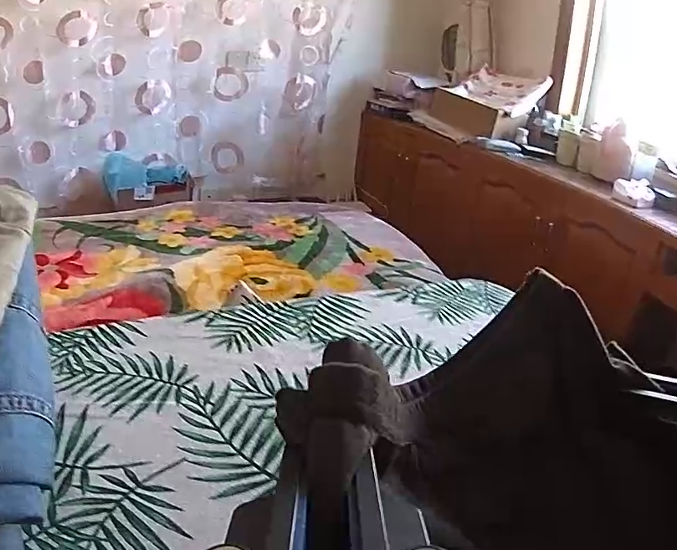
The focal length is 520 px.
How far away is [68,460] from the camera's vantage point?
26.2 cm

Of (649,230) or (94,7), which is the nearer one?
(649,230)

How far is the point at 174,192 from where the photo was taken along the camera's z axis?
5.967ft

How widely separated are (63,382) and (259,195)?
1852mm

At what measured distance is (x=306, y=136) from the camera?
211.8 centimetres

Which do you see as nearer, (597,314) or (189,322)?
(189,322)

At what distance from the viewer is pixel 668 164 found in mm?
1444

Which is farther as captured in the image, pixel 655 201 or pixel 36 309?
pixel 655 201

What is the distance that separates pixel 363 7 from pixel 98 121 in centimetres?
117.3

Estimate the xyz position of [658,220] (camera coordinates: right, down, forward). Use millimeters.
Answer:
(864, -171, 1210)

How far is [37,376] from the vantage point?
23.6 cm

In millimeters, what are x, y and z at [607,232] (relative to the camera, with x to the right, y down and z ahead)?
(747, -135, 1303)

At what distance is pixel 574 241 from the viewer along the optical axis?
1.406 m

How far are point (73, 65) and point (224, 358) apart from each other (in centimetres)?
172.7

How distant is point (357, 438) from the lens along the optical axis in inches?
4.19

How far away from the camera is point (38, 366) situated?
0.242 meters

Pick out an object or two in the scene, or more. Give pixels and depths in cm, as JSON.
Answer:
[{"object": "bed", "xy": [207, 409], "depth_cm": 32.4}]

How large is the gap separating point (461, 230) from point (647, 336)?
2.481ft
